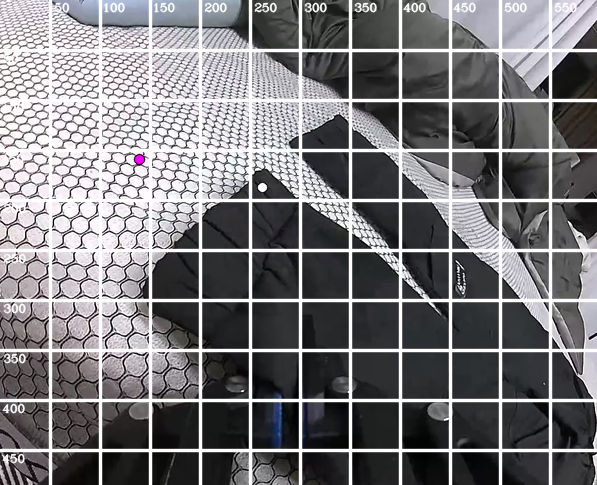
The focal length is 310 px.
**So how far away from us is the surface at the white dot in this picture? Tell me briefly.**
Around 18 cm.

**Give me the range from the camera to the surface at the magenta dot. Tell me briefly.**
It's about 17 cm away.

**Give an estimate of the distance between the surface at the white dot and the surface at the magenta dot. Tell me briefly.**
Around 8 cm.

